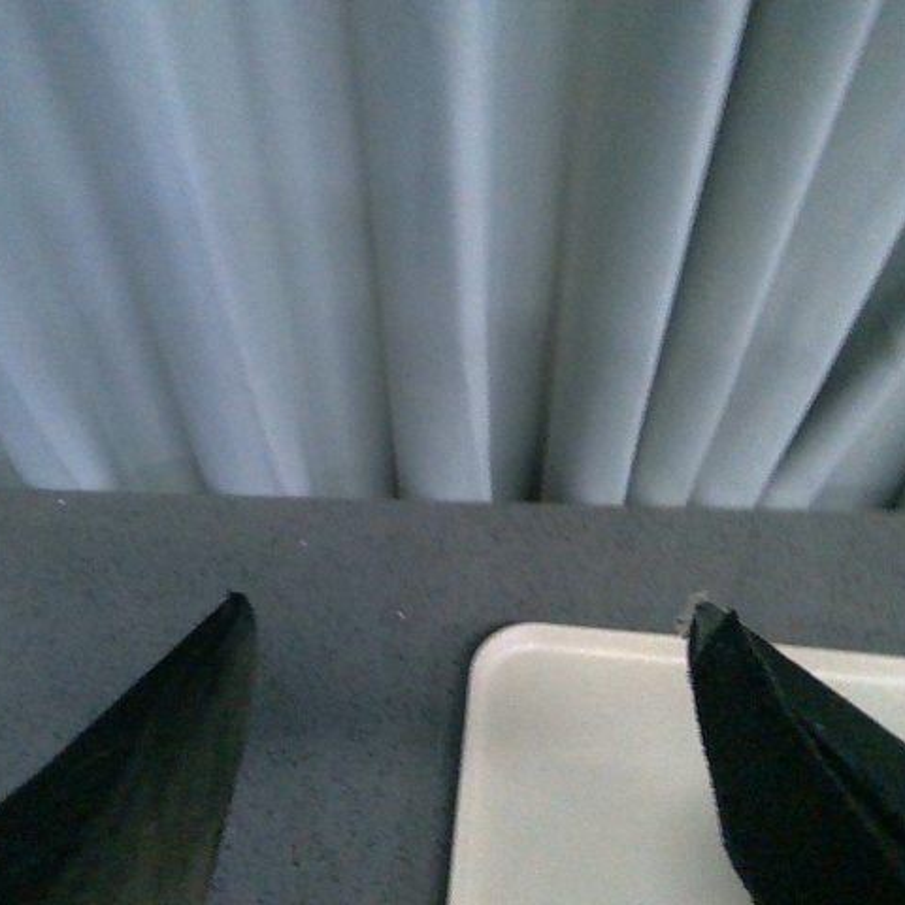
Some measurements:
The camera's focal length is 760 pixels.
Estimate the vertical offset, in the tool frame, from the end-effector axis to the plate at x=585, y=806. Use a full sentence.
The up/down offset of the plate at x=585, y=806 from the tool axis, in the tool frame, is 8.7 inches down.
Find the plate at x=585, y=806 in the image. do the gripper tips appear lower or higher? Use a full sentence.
In the image, the gripper tips appear higher than the plate at x=585, y=806.
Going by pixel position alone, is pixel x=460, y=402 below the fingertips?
No.
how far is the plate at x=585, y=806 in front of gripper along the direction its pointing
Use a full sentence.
Ignoring sideways offset, the plate at x=585, y=806 is ahead of the fingertips along the gripper's pointing direction by 5.1 inches.
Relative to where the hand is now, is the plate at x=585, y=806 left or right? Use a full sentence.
In the photo, the plate at x=585, y=806 is found to the right of the gripper.
